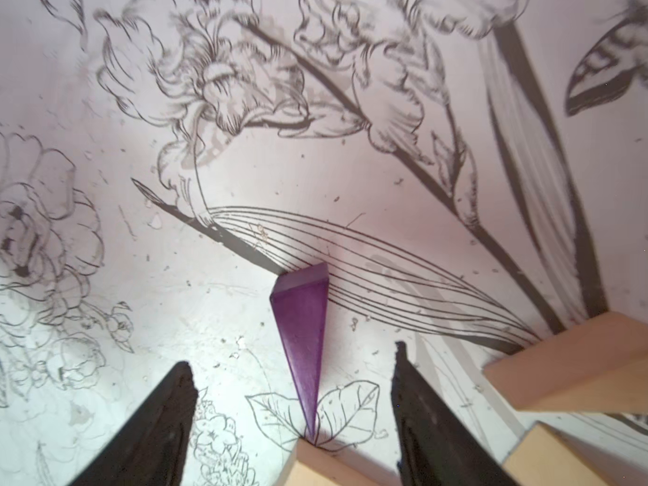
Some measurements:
<question>Would the small beige block at [607, 366] remain out ahead of the end effector after it moves 1.1 centimetres forward? Reply YES or NO.</question>
<answer>YES</answer>
<question>Side offset from my fingertips to the small beige block at [607, 366]?</question>
<answer>12.2 centimetres to the right</answer>
